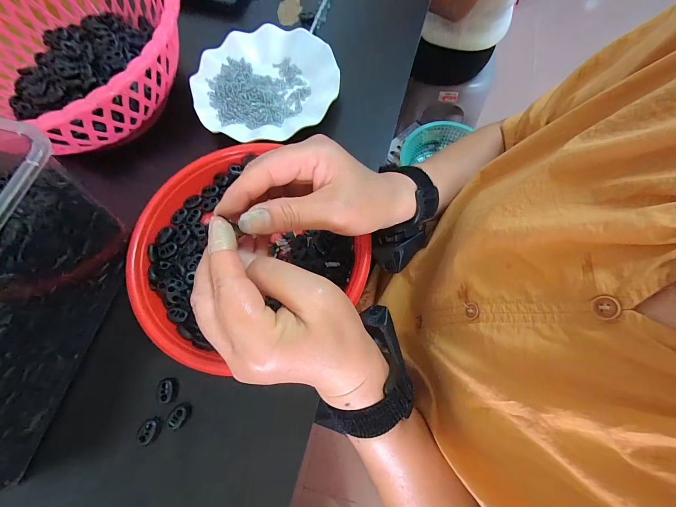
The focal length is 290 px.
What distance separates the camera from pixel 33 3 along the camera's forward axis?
367 mm

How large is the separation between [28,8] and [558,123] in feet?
2.025

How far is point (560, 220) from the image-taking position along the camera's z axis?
0.182 metres

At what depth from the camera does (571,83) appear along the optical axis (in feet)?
0.815

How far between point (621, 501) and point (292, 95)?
1.457ft

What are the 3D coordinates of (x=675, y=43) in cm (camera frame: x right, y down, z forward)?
(20.8, -12.9, 17.8)

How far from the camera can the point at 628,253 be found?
0.159 m

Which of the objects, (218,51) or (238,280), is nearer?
(238,280)

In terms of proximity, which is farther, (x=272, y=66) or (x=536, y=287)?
(x=272, y=66)

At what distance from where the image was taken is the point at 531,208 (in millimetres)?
204

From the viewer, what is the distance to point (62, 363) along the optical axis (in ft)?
0.862

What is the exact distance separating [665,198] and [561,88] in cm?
15.7

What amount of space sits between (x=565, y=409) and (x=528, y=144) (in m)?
0.201

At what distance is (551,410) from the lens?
15.0 cm

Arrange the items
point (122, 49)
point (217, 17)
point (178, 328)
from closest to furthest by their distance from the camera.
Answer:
point (178, 328) < point (122, 49) < point (217, 17)

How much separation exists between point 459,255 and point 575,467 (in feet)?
0.465

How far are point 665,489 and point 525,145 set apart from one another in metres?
0.228

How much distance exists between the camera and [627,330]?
5.97 inches

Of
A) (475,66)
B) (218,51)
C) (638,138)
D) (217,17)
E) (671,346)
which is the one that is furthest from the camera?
(475,66)

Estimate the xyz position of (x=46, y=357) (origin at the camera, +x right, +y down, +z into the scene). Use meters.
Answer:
(-0.248, 0.089, 0.247)

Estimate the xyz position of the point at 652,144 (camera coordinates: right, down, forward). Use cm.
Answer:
(17.4, -6.1, 16.1)

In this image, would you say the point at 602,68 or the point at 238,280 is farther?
the point at 602,68

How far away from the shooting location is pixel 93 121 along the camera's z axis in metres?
0.284
